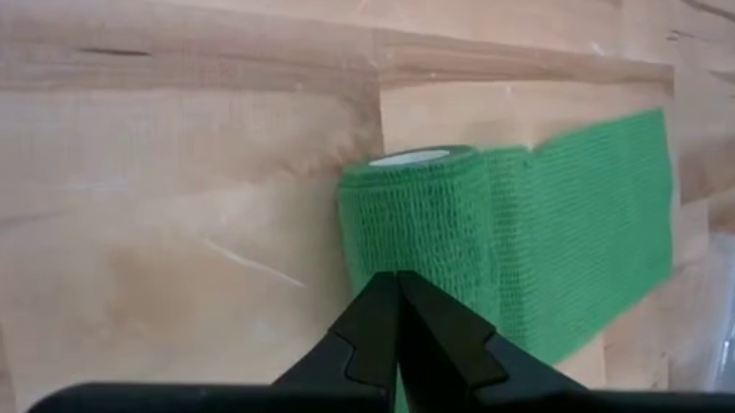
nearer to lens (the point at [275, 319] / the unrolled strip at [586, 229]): the point at [275, 319]
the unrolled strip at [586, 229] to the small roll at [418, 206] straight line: 14.2 centimetres
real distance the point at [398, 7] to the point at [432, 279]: 8.7 centimetres
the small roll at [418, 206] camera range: 12.4 centimetres
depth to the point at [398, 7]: 15.0 centimetres
